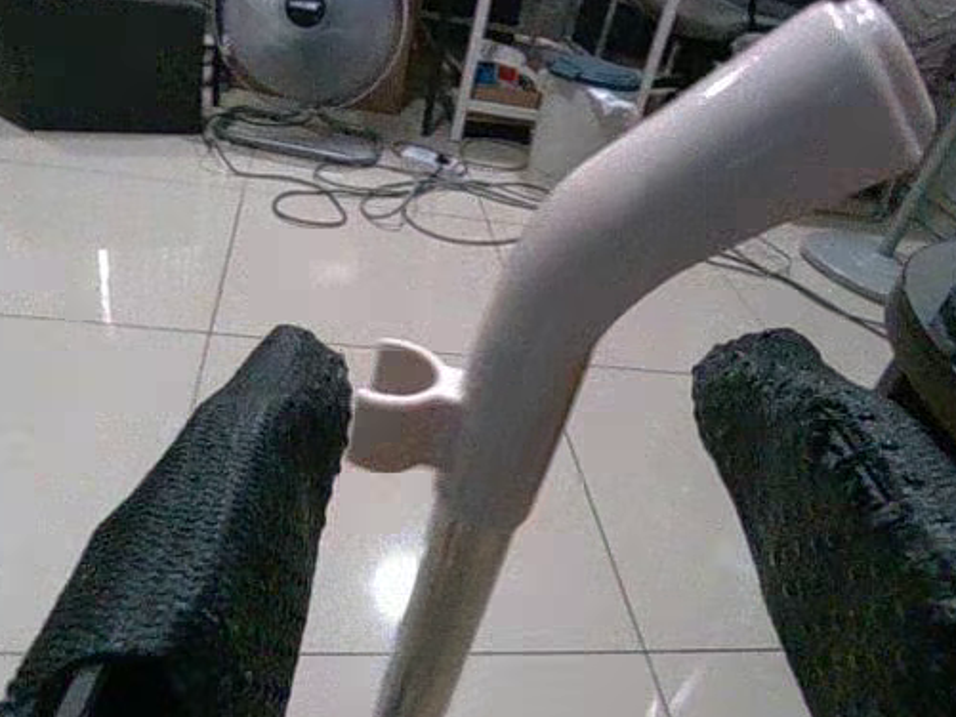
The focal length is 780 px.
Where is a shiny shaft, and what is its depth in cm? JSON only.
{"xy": [458, 569], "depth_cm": 14.2}
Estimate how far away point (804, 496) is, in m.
0.077
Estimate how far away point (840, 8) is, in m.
0.089
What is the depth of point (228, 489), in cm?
6.6
